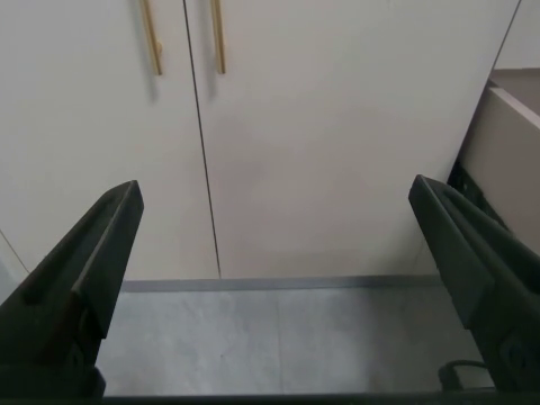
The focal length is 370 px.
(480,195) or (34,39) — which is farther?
(480,195)

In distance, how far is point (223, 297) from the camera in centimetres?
88.8

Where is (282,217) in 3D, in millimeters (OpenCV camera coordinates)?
(22, 29, 685)

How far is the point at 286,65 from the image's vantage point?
0.50 meters

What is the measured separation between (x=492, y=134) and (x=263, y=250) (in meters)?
0.44

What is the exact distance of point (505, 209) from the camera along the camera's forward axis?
0.54 meters

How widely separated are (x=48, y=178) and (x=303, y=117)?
0.43 metres

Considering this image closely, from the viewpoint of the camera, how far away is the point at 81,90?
498 millimetres

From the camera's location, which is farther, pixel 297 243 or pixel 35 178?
pixel 297 243

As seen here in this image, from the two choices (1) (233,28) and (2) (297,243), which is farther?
(2) (297,243)

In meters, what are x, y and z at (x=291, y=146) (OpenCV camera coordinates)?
(0.033, -0.089, 0.585)

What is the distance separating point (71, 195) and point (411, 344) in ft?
2.47

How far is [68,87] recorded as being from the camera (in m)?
0.49

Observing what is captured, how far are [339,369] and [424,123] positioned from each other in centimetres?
51.2

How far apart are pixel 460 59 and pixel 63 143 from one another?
0.59 metres

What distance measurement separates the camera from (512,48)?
509 mm

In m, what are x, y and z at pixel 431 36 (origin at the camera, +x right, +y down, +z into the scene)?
(0.211, -0.218, 0.488)

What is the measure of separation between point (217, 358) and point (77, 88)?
0.59 m

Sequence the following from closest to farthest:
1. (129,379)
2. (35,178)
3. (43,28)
(43,28)
(35,178)
(129,379)

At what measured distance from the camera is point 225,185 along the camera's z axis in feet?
2.05

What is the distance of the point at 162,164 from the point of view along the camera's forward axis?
58.9cm

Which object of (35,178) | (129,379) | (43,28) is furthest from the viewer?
(129,379)

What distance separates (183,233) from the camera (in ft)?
2.28
